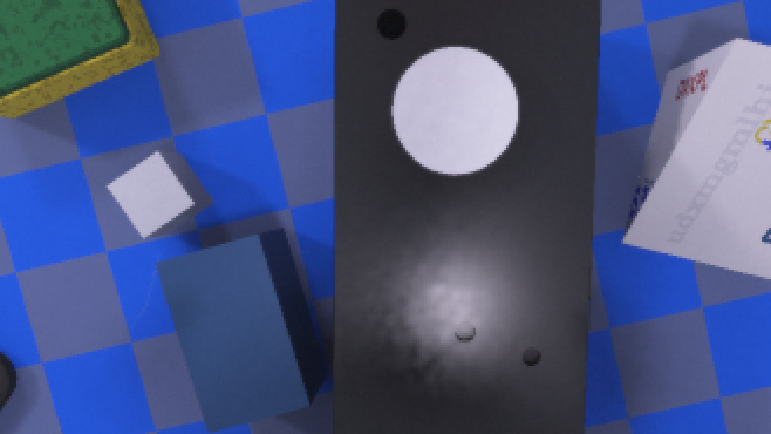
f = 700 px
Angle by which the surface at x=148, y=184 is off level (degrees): 0°
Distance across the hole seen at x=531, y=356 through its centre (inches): 0.2 in
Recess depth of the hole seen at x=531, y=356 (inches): 0.2 in
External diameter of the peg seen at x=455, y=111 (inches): 1.3 in
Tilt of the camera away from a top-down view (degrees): 5°
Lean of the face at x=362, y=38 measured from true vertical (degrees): 90°
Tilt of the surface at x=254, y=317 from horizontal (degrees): 0°
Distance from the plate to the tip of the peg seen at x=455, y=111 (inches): 0.3 in
